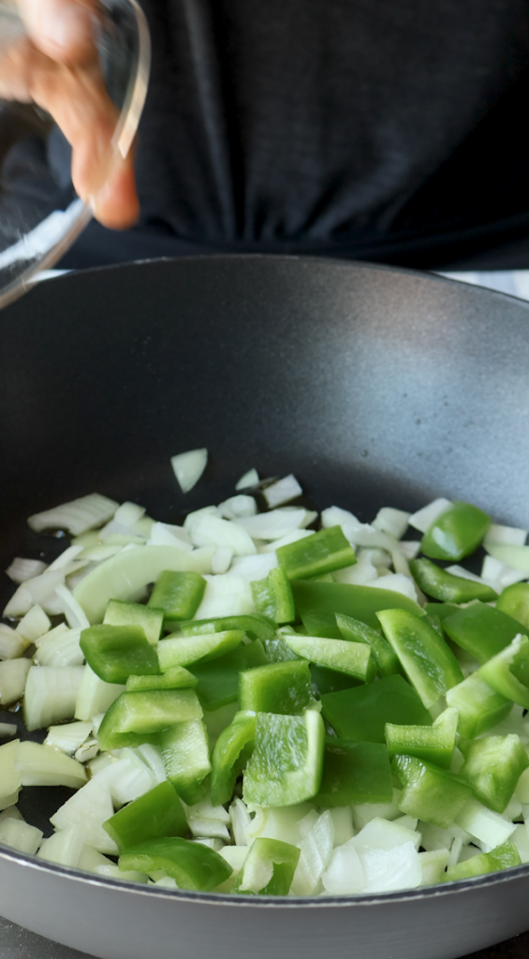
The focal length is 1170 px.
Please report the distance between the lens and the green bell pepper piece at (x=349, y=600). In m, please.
0.420 m.
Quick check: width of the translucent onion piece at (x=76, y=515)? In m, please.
0.014 m.
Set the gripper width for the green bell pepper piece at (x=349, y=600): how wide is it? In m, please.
0.020 m.
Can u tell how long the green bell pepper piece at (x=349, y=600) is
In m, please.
0.046 m.
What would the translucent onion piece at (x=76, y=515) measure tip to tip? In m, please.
0.037 m.
